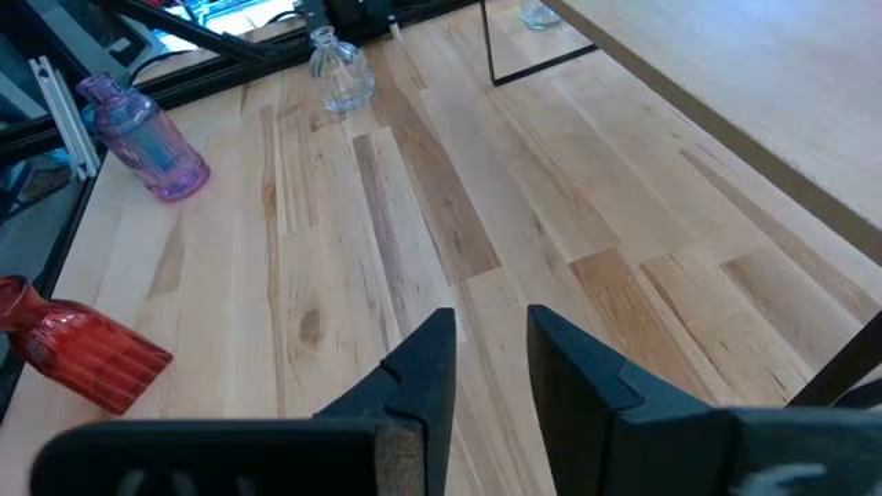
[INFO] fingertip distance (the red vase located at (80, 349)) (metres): 0.321
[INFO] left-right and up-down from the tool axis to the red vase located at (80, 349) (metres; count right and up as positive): [-0.257, -0.111]
